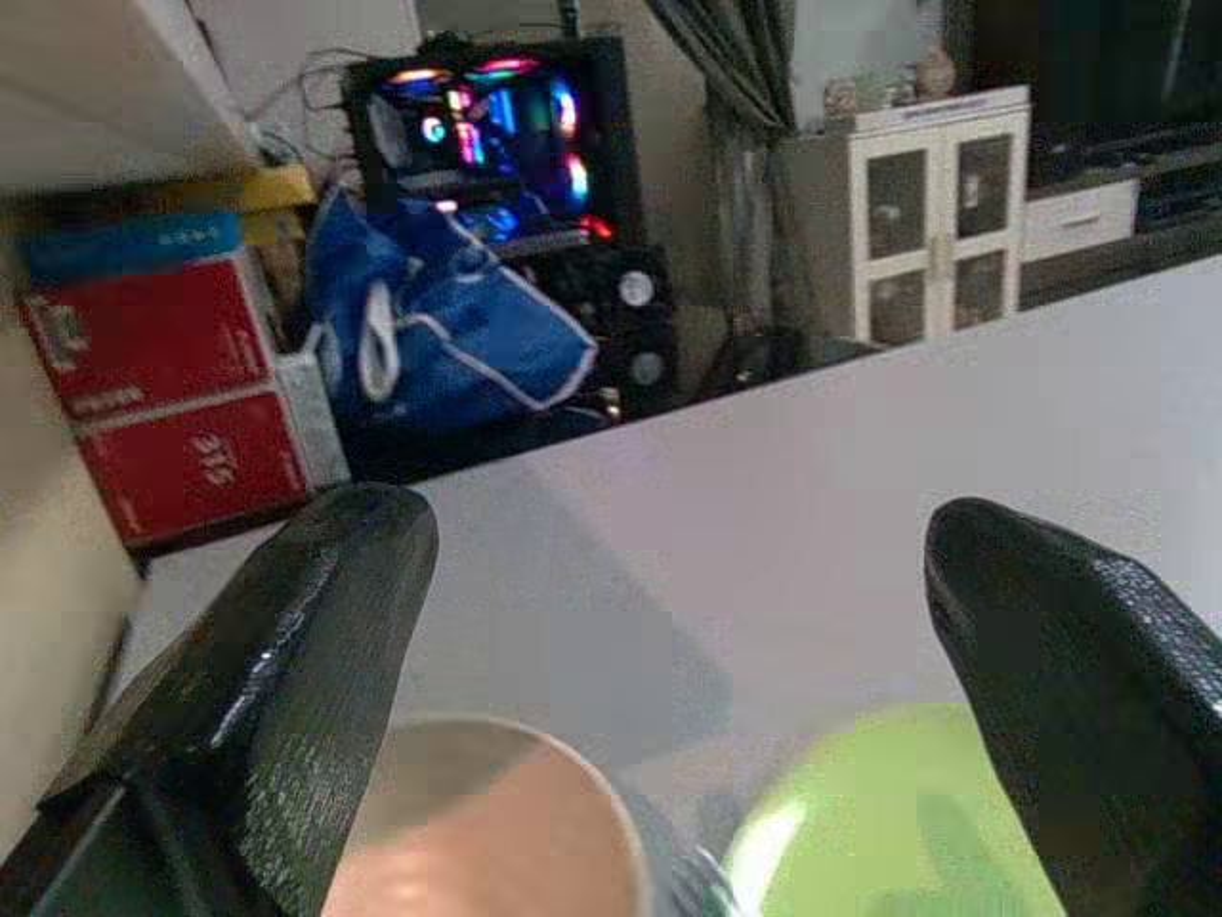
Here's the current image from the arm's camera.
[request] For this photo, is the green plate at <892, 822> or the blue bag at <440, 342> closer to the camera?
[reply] the green plate
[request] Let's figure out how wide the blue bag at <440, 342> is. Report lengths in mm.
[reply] roughly 239 mm
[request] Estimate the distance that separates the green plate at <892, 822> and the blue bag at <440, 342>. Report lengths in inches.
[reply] roughly 22.5 in
